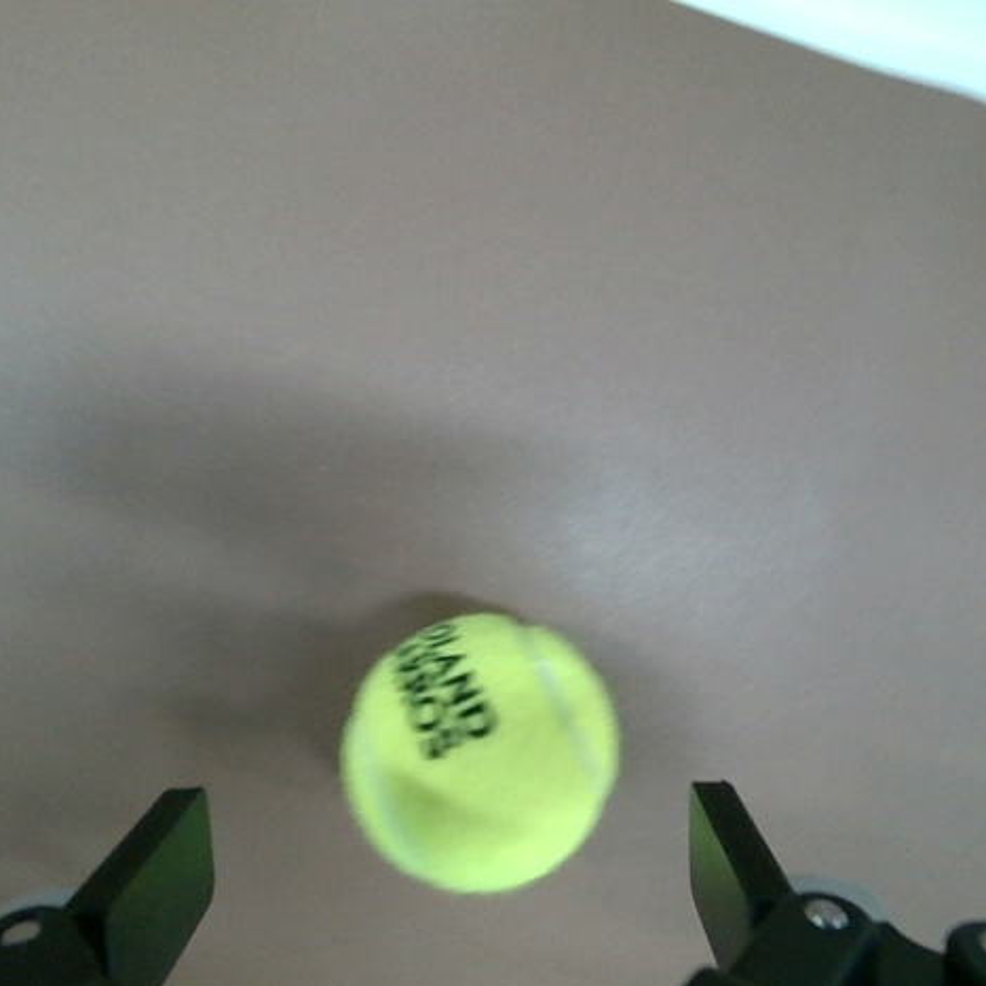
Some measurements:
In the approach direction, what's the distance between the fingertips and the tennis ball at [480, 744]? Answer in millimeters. Something like 19 mm.
